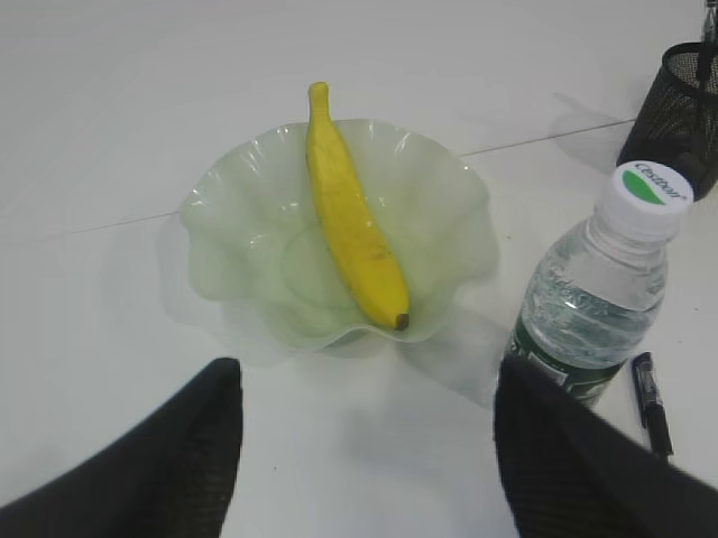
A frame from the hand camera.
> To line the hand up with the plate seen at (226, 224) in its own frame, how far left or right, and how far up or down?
101 mm to the left / 54 mm down
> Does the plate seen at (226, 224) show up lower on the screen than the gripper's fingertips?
no
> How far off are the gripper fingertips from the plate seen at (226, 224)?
304 mm
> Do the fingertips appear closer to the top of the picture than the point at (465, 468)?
yes
